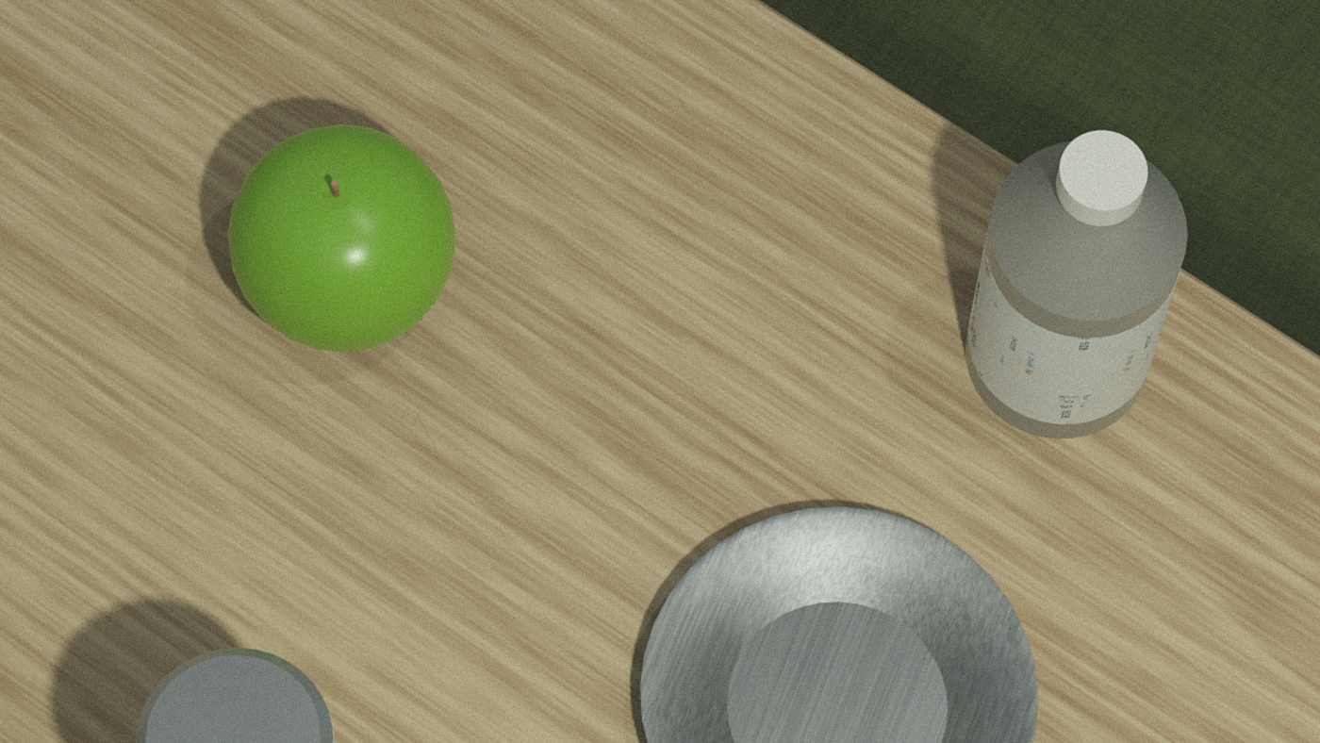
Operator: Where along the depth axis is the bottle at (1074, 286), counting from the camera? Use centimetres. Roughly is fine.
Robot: 150 cm
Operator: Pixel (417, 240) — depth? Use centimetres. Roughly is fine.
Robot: 156 cm
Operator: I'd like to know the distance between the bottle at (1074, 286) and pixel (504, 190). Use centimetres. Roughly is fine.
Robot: 25 cm
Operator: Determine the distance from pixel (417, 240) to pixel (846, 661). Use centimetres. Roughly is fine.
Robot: 22 cm
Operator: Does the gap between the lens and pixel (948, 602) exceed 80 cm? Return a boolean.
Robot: True
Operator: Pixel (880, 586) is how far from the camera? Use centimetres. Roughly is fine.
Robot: 158 cm
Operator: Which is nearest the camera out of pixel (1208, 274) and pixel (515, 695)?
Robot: Pixel (515, 695)
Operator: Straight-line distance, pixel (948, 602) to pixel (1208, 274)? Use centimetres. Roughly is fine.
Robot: 111 cm
